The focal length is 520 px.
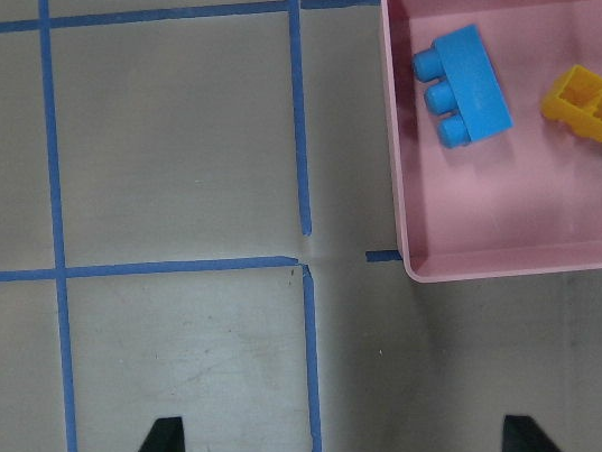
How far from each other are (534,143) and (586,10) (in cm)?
12.9

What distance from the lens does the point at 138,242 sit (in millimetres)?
503

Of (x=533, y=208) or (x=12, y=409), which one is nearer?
(x=533, y=208)

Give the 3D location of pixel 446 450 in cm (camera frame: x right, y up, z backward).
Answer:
(13.9, -21.3, -49.0)

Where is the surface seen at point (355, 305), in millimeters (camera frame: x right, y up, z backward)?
(52, -76, -492)

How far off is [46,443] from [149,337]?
0.15 meters

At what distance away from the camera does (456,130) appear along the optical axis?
1.489ft

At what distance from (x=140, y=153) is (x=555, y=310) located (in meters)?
0.42

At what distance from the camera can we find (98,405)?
508mm

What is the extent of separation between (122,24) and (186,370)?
1.108 feet

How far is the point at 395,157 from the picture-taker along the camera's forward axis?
400 millimetres

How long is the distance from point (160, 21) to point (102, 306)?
27.9cm

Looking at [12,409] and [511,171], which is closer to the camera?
[511,171]

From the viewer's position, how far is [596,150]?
476 mm

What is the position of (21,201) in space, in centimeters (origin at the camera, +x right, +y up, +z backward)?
(-27.1, 2.4, -50.8)

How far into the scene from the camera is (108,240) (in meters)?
0.50

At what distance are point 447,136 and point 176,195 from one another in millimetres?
257

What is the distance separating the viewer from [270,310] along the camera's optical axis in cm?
49.7

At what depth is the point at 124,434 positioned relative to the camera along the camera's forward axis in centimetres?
50.7

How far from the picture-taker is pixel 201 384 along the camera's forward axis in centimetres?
50.2
